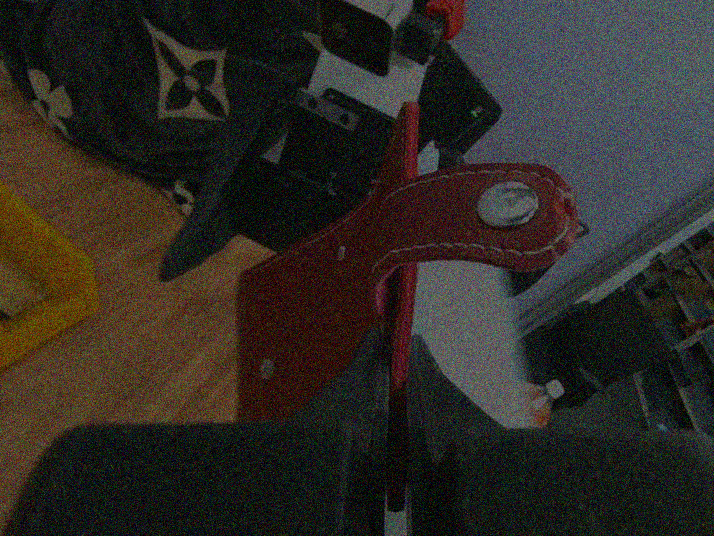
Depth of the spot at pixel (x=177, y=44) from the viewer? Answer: 648 mm
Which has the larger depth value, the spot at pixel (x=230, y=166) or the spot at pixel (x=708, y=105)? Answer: the spot at pixel (x=708, y=105)
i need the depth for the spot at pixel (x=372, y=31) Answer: 239 mm
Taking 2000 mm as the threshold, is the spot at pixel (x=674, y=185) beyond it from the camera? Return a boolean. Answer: false
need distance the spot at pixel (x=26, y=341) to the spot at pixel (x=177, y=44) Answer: 402 mm
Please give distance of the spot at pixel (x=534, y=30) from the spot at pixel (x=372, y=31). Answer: 584 mm
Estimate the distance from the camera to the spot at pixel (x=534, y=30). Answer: 703 mm
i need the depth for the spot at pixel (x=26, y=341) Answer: 509 mm
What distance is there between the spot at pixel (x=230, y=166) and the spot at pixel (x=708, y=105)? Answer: 757 mm
